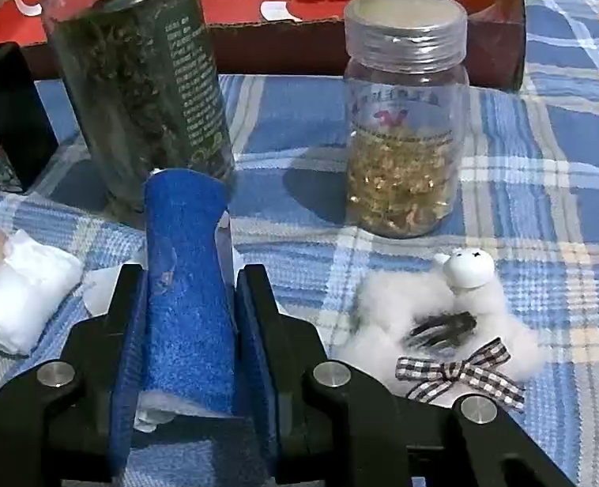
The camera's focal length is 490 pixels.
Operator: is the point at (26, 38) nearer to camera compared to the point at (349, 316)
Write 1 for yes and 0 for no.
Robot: 0
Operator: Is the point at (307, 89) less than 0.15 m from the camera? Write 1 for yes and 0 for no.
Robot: 0
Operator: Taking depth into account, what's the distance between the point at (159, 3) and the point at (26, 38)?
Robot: 0.25 m
